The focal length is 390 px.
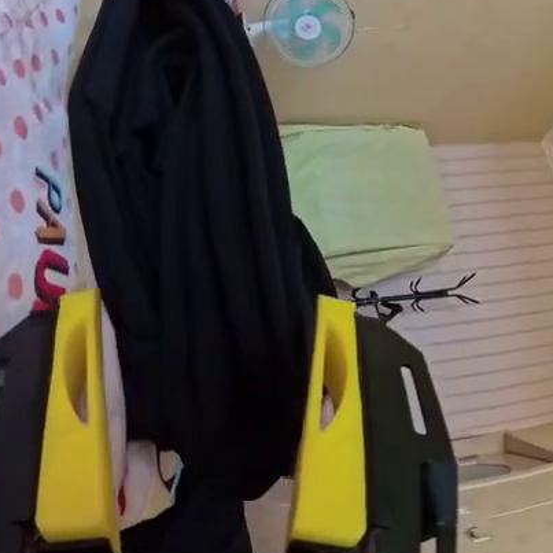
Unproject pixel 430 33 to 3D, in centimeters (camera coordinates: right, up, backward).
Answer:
(78.0, 116.9, -163.3)

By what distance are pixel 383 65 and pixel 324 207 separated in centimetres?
85.0

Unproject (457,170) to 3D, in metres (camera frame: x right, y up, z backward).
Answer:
(1.292, 0.746, -2.584)

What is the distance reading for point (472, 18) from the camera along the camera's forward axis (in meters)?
1.514

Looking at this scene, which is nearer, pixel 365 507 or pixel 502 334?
pixel 365 507

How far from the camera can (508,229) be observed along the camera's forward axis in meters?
2.483

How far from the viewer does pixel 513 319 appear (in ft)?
7.936

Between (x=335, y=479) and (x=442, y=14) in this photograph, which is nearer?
(x=335, y=479)

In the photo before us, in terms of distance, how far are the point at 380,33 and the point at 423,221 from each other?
3.647 feet

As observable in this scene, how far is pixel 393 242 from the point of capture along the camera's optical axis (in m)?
2.266

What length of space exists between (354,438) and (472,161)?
298.9cm

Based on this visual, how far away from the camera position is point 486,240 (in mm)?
2498

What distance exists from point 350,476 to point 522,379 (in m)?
2.932

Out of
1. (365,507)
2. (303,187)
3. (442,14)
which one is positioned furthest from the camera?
(303,187)

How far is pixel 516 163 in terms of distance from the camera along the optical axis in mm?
2524

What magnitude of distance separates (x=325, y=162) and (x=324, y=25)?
1.015m

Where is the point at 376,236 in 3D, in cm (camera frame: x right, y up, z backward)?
(58.7, 23.3, -225.3)

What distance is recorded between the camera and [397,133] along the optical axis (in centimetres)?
234.8

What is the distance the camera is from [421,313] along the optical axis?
2.499 meters

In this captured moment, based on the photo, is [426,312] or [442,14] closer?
[442,14]

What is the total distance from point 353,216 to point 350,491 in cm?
225.2

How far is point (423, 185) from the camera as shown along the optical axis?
7.664 ft

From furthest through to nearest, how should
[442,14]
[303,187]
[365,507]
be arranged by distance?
1. [303,187]
2. [442,14]
3. [365,507]
